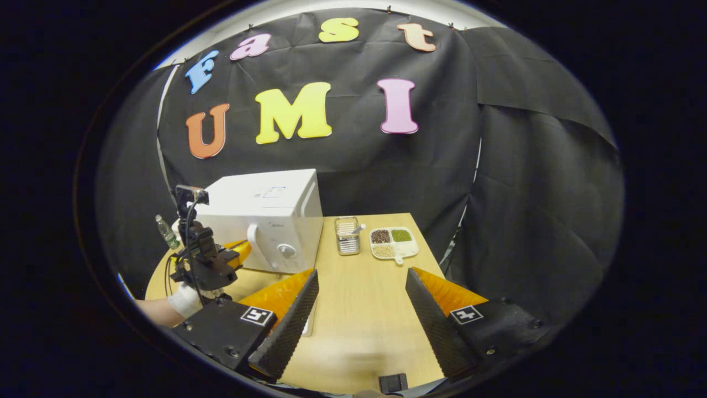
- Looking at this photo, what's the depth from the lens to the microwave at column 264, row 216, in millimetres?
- about 358 mm
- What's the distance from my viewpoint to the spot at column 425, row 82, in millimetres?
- about 579 mm
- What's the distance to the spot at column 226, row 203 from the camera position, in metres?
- about 0.391 m
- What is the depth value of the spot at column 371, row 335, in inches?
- about 11.9 in
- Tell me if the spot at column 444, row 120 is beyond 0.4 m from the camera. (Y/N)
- Y
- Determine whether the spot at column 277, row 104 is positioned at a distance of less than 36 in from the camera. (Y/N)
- Y
